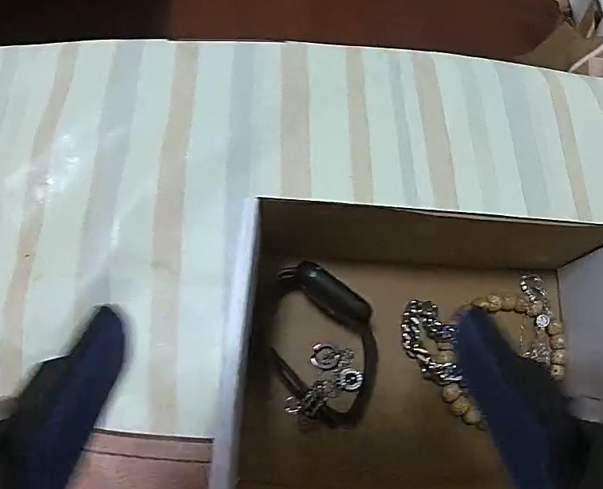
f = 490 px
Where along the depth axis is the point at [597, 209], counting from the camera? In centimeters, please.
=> 26.7 centimeters.
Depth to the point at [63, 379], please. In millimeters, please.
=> 82 millimeters.
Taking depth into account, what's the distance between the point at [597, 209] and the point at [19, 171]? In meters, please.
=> 0.348 meters.
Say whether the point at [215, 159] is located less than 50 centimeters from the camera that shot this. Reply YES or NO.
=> YES.
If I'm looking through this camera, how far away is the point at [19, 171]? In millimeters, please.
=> 241 millimeters.
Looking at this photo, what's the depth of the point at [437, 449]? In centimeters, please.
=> 22.2 centimeters.
